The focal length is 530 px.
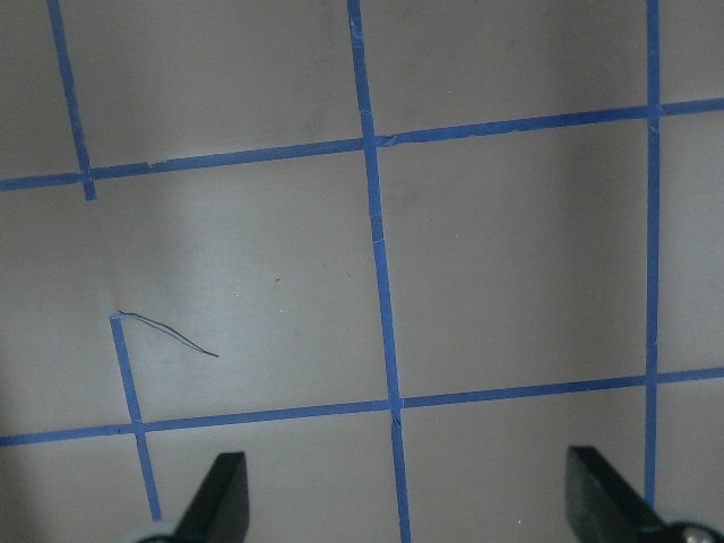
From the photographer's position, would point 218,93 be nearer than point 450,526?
Yes

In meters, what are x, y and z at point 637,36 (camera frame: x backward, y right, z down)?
(-0.426, 0.222, -0.191)

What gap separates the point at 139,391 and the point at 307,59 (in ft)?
1.11

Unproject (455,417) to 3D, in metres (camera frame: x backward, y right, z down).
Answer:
(-0.498, 0.086, 0.138)

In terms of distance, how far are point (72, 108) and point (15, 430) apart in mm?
312

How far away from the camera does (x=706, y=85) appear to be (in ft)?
1.42

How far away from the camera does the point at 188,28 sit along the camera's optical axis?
428mm

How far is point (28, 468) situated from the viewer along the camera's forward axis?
51.3 cm

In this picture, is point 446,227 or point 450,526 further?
point 450,526

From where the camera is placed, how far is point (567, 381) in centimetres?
48.9

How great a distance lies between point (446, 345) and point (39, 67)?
423mm

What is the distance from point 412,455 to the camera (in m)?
0.51

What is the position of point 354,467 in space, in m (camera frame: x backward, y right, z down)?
(-0.510, -0.009, 0.190)

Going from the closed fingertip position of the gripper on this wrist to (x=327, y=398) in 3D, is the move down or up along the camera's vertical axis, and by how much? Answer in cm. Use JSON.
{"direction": "down", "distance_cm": 6.2}

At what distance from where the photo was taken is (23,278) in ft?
1.55

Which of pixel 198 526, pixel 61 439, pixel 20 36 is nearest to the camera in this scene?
pixel 198 526

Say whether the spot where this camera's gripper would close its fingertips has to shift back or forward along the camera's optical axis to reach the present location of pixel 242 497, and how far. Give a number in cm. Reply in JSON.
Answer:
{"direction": "back", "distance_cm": 2.0}

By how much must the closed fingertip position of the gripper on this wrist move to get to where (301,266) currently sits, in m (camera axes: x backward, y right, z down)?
(-0.308, -0.068, -0.062)

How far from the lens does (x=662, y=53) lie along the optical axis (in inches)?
16.86

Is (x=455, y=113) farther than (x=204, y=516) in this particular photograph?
Yes

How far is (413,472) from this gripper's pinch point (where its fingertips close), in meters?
0.38

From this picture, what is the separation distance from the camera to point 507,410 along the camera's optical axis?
49.5 centimetres

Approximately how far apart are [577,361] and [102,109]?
47.3 centimetres

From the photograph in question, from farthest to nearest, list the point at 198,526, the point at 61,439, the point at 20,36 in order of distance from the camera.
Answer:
the point at 61,439 → the point at 20,36 → the point at 198,526

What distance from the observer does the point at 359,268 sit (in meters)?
0.47

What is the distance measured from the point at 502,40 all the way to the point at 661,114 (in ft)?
0.48

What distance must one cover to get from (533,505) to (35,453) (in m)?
0.49
